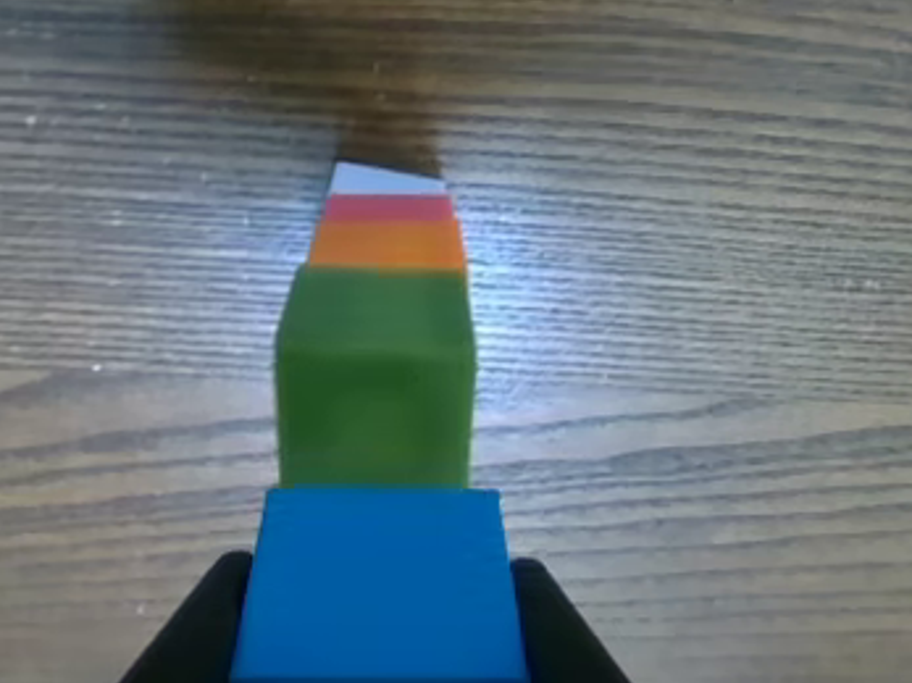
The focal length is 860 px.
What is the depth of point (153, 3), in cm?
18.8
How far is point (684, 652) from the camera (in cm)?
26.2
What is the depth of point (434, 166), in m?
0.20
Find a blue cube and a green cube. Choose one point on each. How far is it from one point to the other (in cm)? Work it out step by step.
Blue cube: pixel (379, 608), depth: about 7.8 cm
Green cube: pixel (374, 387), depth: about 11.2 cm
Gap across the image: about 1.8 cm
Depth gap = 11.2 - 7.8 = 3.4 cm
Total distance = sqrt(gap across the image^2 + depth gap^2) = sqrt(1.8^2 + 3.4^2) = 3.8 cm
